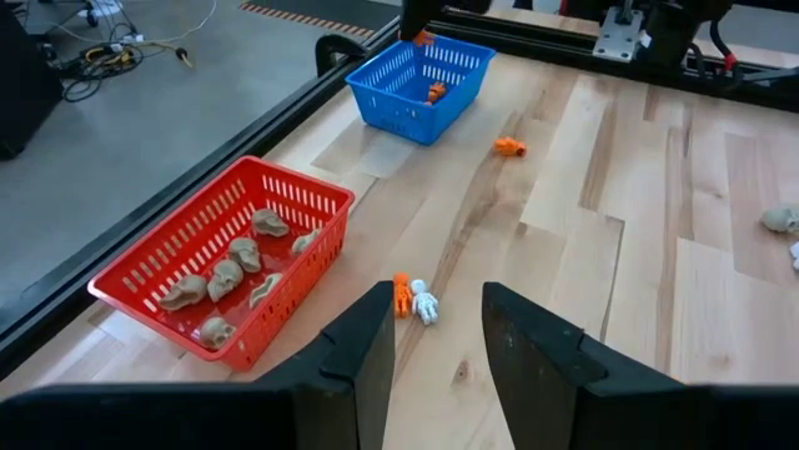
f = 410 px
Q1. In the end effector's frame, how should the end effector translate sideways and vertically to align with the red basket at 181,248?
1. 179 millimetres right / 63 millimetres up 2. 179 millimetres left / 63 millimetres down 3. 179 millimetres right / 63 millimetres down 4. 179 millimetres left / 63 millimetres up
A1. 2.

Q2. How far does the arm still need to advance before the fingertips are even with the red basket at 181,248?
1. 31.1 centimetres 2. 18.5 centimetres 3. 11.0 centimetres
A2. 2.

